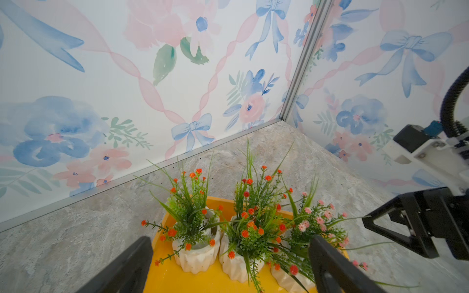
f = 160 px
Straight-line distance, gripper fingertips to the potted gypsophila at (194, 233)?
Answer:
6.8 in.
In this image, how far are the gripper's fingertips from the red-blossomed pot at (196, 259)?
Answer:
8.7 in.
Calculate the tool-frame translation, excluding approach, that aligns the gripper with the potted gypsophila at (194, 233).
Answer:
Left by 2.2 in, down by 5.0 in.
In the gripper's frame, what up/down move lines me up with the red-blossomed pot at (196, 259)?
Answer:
Down by 7.3 in.
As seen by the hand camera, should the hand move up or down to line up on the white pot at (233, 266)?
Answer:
Down.
